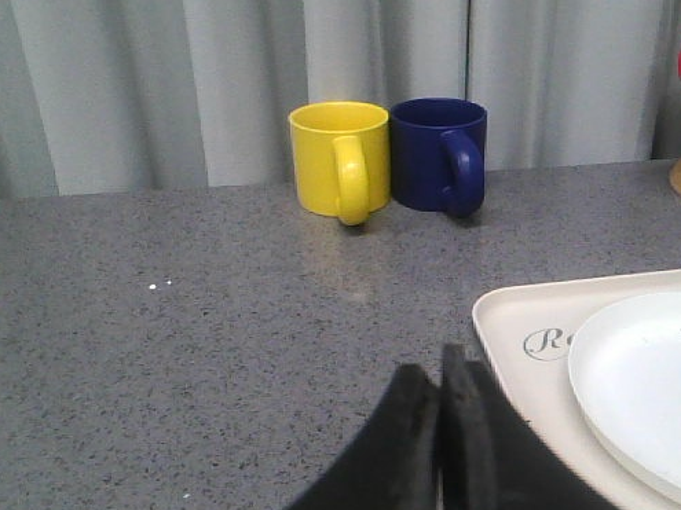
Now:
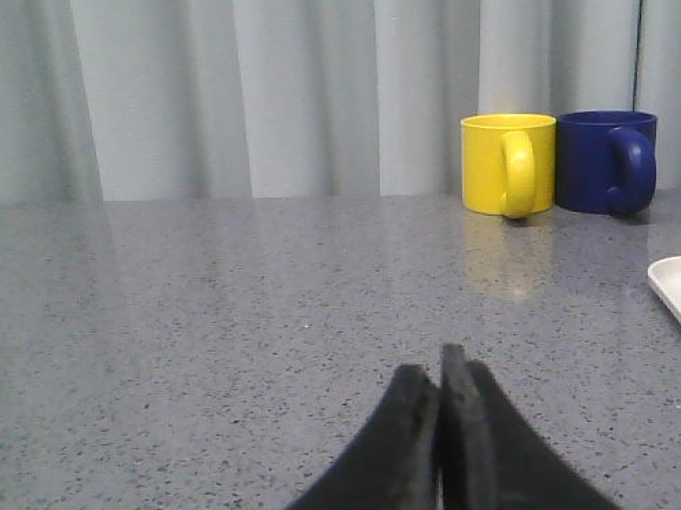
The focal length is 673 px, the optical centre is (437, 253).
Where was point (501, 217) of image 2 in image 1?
[336, 221]
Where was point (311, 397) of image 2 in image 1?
out of view
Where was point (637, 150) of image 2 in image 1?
[466, 158]
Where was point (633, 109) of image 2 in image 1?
[465, 95]
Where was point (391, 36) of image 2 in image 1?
[202, 20]
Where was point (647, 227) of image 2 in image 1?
[478, 230]
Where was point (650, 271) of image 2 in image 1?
[474, 310]
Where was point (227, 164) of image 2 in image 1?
[26, 158]
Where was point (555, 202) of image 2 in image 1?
[392, 196]
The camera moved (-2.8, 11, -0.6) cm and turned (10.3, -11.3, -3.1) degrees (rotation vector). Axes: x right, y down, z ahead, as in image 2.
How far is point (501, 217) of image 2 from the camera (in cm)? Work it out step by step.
In image 1: (336, 221)
Lens distortion: small
With the camera's turn undone = (336, 221) rotated by (-10.3, 11.3, 3.1) degrees = (468, 341)
Shift in y = 341 - 217 = 124 px
Pixels from centre = 341 - 253 = 88 px
Depth = (focal length * move down - pixels from centre * move ahead) / shift = (673 * 11 - 88 * (-0.6)) / 124 = (7403 - (-52.8)) / 124 = 7455.8 / 124 = 60.1 cm
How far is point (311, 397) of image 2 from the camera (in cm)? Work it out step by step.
In image 1: out of view, so can't triangulate
Estimated depth: about 32.0 cm
